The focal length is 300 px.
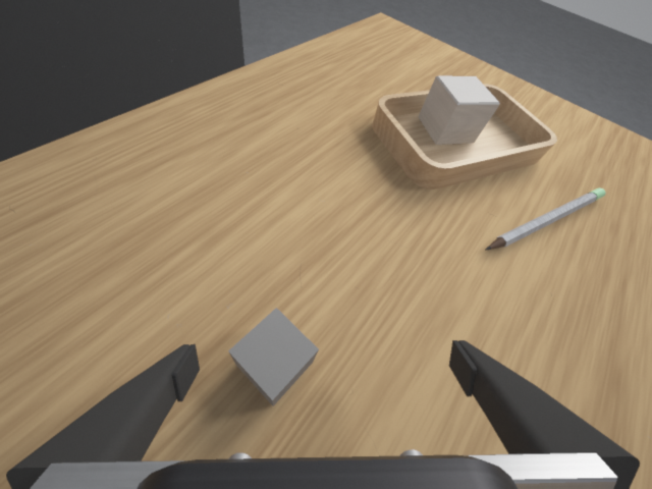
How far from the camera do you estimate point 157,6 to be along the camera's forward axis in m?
0.46

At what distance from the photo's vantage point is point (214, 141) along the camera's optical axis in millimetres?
218

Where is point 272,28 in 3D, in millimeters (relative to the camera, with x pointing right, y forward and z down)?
(-348, 1927, -1410)

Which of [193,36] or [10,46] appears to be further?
[193,36]

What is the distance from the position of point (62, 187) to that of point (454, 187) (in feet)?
0.86

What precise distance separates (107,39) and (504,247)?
581 millimetres

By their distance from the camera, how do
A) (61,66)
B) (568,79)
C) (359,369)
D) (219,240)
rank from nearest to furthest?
(359,369) → (219,240) → (61,66) → (568,79)

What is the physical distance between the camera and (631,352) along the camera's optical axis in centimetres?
17.0

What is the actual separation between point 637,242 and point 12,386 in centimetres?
37.9

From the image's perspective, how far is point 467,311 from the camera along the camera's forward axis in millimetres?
170

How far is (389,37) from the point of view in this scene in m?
0.36

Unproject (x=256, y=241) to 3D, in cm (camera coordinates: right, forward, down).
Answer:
(-4.1, 17.6, -0.2)

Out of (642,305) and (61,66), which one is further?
(61,66)

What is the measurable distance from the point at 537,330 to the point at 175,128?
273 millimetres

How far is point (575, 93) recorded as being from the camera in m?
2.02

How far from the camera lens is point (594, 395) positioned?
0.502ft

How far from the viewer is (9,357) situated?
0.13 metres
